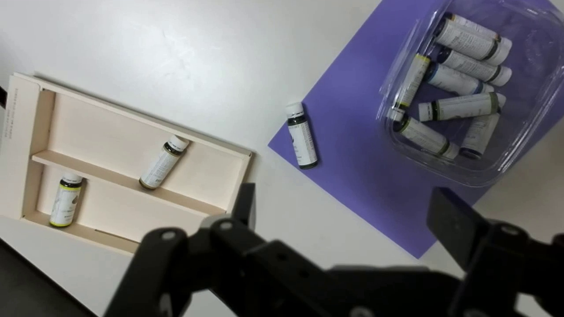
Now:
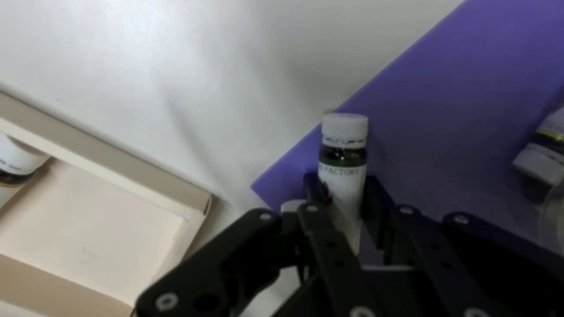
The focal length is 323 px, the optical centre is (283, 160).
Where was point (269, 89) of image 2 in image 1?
[268, 102]
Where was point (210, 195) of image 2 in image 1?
[252, 152]
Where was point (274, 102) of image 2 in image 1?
[271, 107]
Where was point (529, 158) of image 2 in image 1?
[391, 112]
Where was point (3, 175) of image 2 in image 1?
[175, 151]
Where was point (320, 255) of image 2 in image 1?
on the gripper
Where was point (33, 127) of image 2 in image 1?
[184, 131]
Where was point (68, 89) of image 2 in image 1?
[191, 116]
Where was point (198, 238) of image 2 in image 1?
[249, 173]
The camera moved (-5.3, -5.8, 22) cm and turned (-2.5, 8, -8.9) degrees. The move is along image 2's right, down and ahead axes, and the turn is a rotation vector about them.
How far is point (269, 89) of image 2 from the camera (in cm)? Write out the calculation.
Same point in image 1: (268, 102)
Lens distortion: small
Corrected for the turn = (268, 102) rotated by (2.5, -8, 8.9) degrees = (233, 81)
Parallax in x = 233 - 269 = -36 px
Pixels from centre = 233 - 283 = -50 px
Depth = (focal length * move right - pixels from centre * move ahead) / parallax = (323 * (-5.3) - (-50) * 22) / (-36) = (-1711.9 - (-1100)) / (-36) = -611.9 / (-36) = 17.0 cm
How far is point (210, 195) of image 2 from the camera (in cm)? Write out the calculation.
Same point in image 1: (252, 152)
Lens distortion: small
Corrected for the turn = (252, 152) rotated by (2.5, -8, 8.9) degrees = (208, 129)
Parallax in y = 129 - 195 = -66 px
Pixels from centre = 129 - 160 = -31 px
Depth = (focal length * move down - pixels from centre * move ahead) / parallax = (323 * (-5.8) - (-31) * 22) / (-66) = (-1873.4 - (-682)) / (-66) = -1191.4 / (-66) = 18.1 cm
